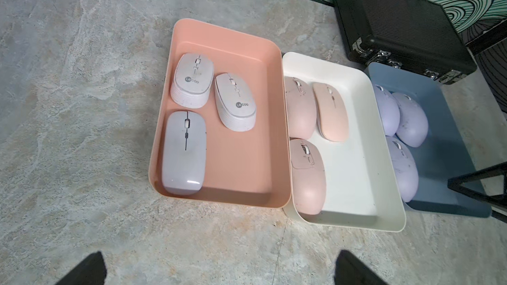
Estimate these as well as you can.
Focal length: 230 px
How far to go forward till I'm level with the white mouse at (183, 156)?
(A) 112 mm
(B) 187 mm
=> (B) 187 mm
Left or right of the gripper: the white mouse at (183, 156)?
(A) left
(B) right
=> (A) left
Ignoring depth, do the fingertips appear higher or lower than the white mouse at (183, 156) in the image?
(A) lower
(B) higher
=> (A) lower
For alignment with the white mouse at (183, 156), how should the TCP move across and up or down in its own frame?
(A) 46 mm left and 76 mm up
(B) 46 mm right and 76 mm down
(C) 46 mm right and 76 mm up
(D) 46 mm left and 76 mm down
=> (D) 46 mm left and 76 mm down
